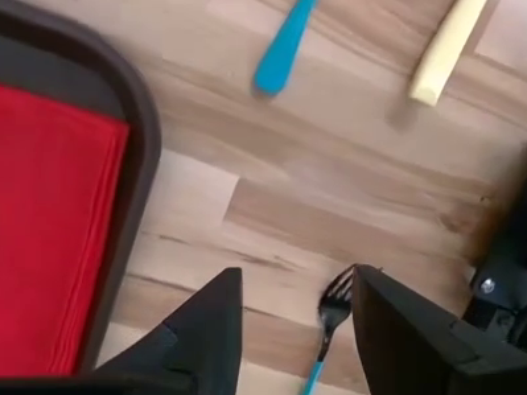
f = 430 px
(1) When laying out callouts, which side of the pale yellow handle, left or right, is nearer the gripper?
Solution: left
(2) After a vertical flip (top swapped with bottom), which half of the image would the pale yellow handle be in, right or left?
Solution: right
